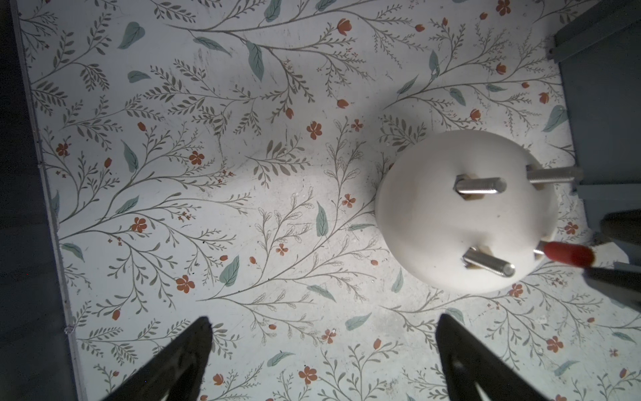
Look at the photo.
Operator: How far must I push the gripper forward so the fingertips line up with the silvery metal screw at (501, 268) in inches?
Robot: 0.9 inches in the pointing direction.
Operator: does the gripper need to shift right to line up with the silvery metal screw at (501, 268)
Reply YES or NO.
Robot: YES
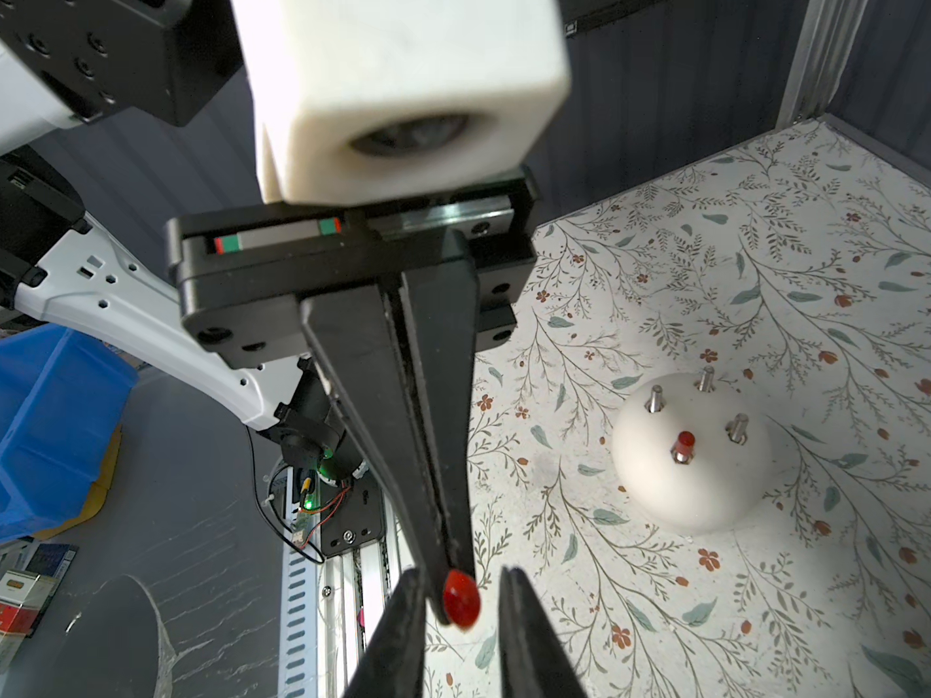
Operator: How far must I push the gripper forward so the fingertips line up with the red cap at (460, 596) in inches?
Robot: 0.3 inches in the pointing direction.
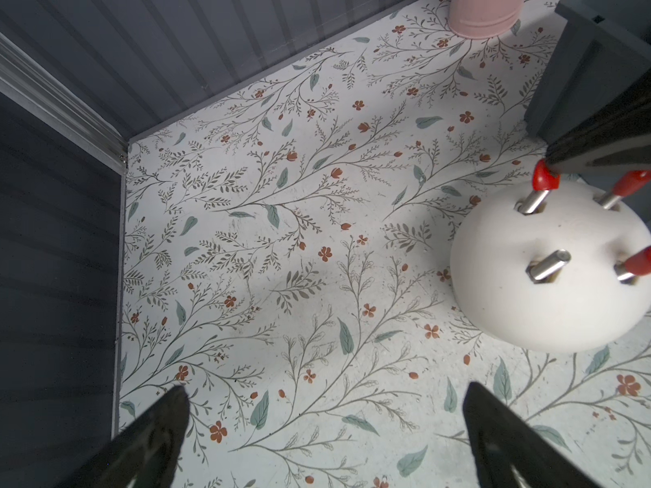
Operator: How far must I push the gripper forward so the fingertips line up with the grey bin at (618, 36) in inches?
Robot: 7.1 inches in the pointing direction.
